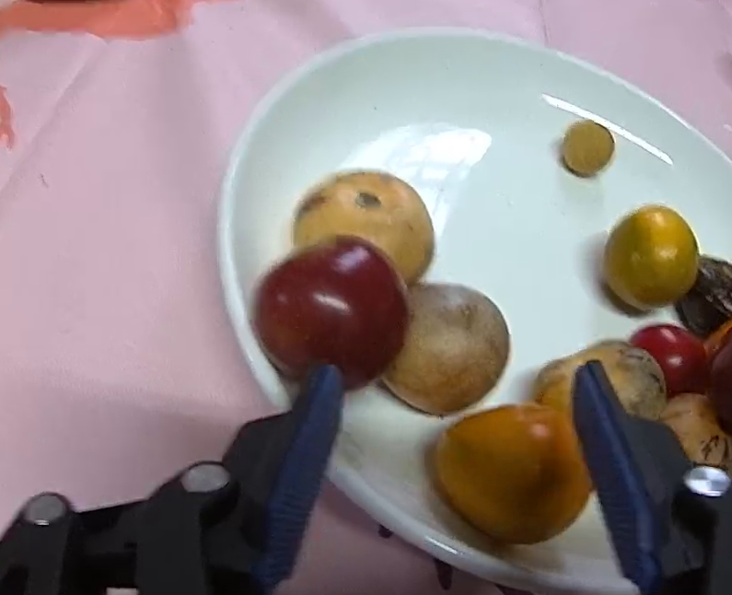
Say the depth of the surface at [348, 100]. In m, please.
0.229 metres.
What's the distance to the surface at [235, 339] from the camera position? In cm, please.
18.2 centimetres.
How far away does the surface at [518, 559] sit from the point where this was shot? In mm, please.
130 millimetres.
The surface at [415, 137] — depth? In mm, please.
243 millimetres.
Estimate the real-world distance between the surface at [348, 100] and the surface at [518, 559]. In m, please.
0.186 metres.
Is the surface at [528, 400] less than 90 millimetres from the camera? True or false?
False.
